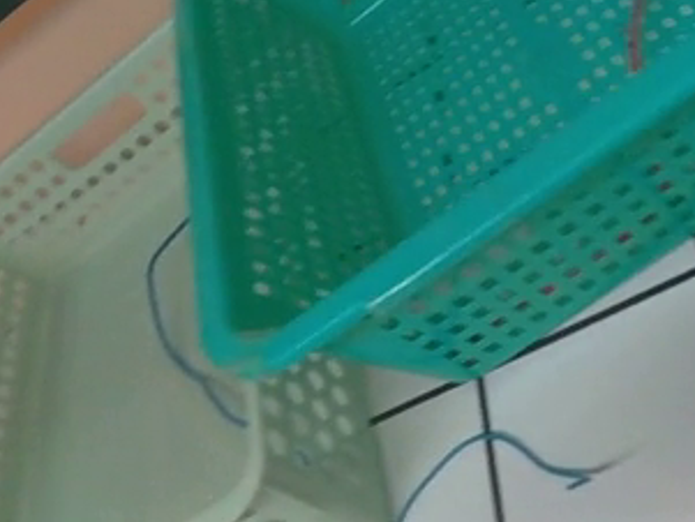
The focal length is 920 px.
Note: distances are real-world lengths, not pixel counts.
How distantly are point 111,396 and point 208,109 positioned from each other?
203 millimetres

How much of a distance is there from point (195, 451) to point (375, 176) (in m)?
0.159

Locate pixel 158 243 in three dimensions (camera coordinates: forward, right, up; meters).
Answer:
(0.578, -0.114, 0.010)

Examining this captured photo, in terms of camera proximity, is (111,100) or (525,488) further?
(111,100)

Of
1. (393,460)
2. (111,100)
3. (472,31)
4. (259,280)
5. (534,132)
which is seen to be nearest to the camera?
(259,280)

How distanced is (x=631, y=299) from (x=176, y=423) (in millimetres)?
247

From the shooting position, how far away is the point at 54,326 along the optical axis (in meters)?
0.609

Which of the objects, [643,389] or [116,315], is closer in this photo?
[643,389]

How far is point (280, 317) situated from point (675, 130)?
0.473 feet

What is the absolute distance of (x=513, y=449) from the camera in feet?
1.078

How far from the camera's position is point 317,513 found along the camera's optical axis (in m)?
0.313

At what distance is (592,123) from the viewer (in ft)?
0.775

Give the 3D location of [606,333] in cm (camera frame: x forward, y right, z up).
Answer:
(32.7, 9.5, -2.7)

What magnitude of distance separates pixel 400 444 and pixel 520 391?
5.7 cm

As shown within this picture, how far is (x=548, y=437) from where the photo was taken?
1.053ft

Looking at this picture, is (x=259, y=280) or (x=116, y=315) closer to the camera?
(x=259, y=280)

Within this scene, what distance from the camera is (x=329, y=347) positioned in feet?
0.955

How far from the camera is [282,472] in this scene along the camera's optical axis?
0.996 feet

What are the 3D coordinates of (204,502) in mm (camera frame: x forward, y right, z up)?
(425, -64, -110)

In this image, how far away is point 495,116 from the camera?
1.403ft

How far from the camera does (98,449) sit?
1.658 feet

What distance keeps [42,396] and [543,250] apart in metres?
0.383

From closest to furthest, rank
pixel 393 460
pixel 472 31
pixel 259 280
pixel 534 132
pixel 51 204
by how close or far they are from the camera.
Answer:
pixel 259 280 → pixel 393 460 → pixel 534 132 → pixel 472 31 → pixel 51 204
